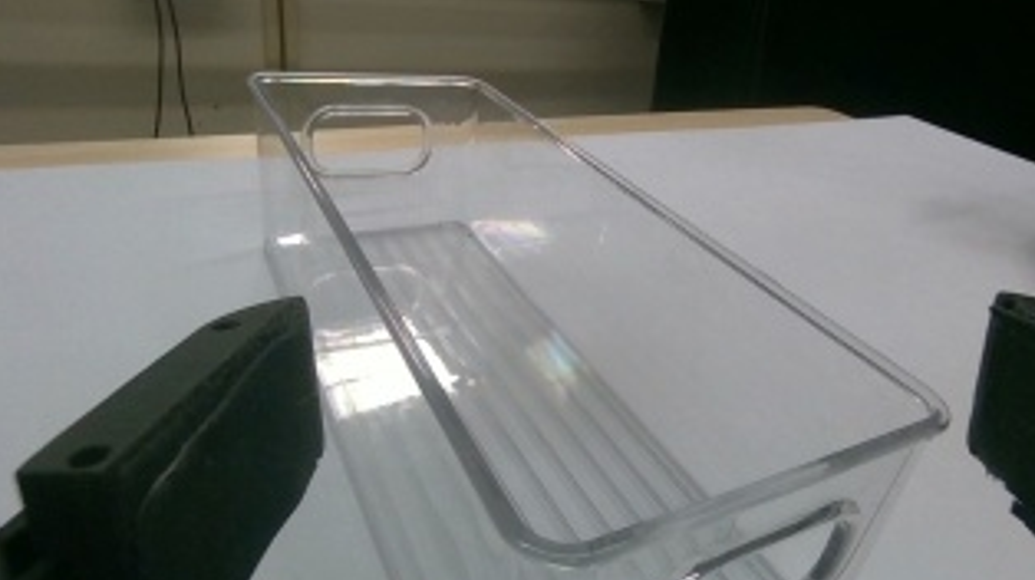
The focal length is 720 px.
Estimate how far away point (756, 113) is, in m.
0.73
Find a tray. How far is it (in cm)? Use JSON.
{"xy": [624, 436], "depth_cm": 23.6}
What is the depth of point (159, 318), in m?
0.27
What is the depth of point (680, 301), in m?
0.21
